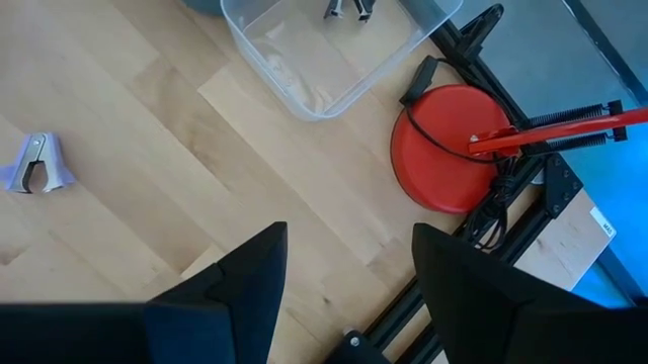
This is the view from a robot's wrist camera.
In the photo, the staple remover @ (37, 166) is found to the left of the gripper.
Relative to the camera, the staple remover @ (37, 166) sits at a depth of 29.4 centimetres.
